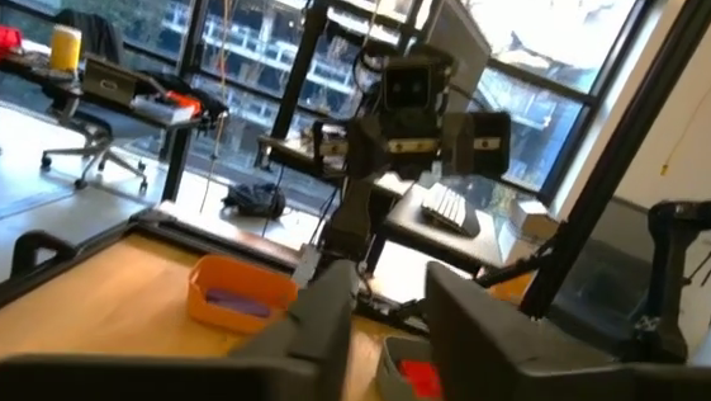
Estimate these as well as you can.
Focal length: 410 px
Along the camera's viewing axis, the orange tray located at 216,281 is 2 ft out.
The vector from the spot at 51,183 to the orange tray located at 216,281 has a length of 9 ft.
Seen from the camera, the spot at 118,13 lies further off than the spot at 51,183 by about 2 ft.
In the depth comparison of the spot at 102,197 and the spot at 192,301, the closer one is the spot at 192,301.
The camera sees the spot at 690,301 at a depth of 10 ft.
